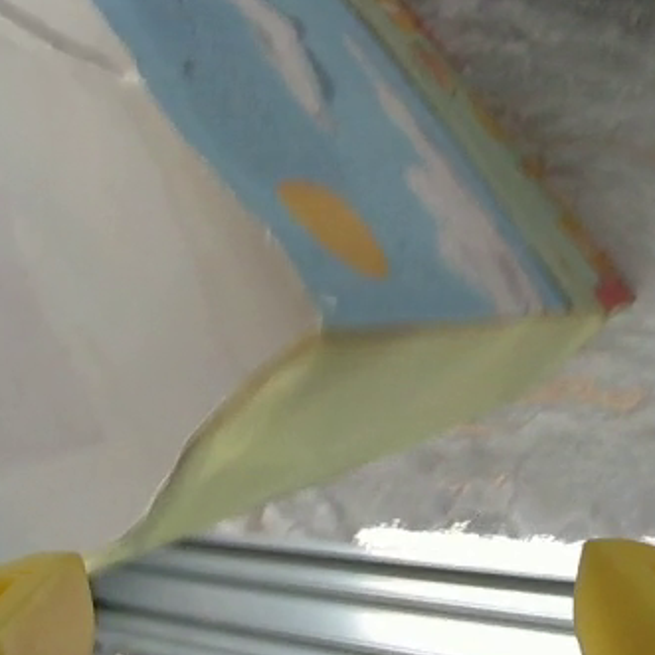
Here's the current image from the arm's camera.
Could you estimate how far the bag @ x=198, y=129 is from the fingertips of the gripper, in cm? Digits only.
8.9
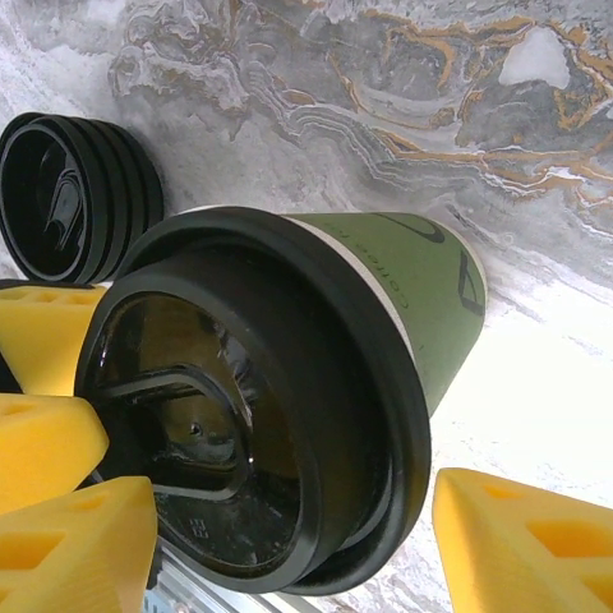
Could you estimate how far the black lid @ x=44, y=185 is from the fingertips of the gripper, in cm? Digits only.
25.5
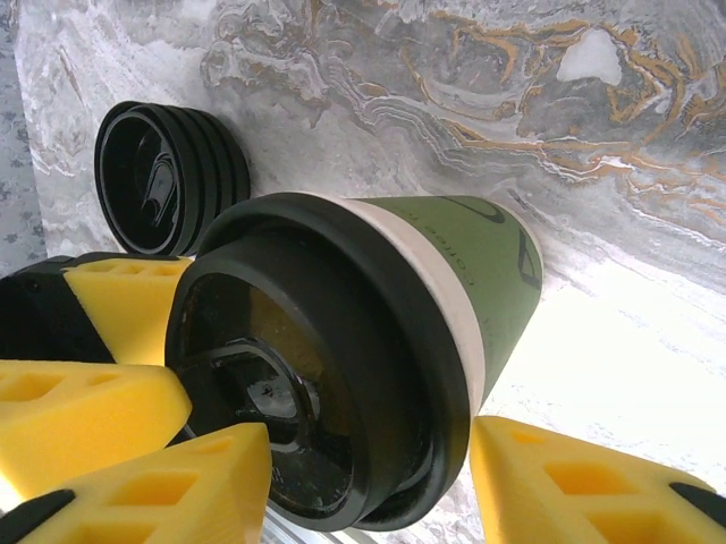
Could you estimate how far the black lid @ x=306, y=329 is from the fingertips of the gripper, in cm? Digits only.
3.0
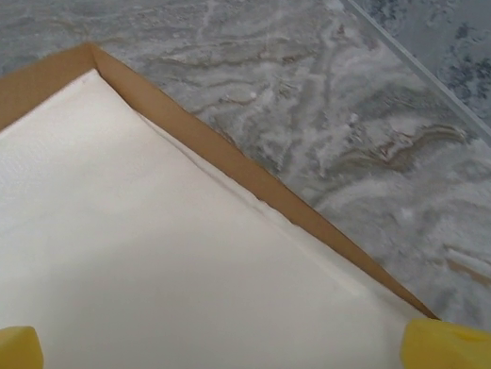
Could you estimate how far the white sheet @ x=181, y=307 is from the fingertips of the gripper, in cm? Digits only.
3.0
